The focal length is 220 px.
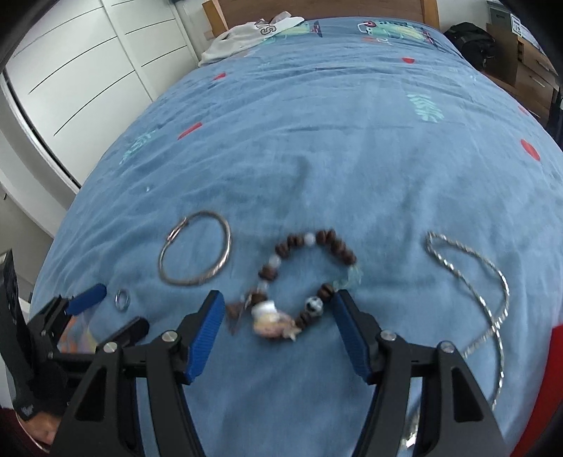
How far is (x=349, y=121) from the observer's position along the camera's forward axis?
0.20 metres

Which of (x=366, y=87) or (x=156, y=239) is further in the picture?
(x=366, y=87)

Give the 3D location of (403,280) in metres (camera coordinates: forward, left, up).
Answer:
(0.108, -0.072, -0.025)

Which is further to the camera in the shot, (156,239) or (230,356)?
(156,239)

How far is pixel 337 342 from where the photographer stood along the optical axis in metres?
0.10

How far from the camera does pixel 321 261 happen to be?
0.13 meters

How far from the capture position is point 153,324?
137 mm

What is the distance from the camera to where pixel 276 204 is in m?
0.16

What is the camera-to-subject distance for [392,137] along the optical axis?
0.17 metres

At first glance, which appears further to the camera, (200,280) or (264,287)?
(200,280)

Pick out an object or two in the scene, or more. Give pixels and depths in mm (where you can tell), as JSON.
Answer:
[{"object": "silver chain necklace", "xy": [474, 291]}, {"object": "silver bangle", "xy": [195, 256]}, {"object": "shell", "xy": [271, 324], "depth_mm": 110}]

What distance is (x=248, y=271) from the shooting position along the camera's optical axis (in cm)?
14.0

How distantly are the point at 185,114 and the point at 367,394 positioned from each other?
1.583ft

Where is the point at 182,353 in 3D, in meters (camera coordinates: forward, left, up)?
(0.066, 0.036, -0.043)

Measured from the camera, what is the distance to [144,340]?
0.13 meters

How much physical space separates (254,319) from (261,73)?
0.49m

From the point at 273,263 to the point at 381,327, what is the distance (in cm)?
7.4

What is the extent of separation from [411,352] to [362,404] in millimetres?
46
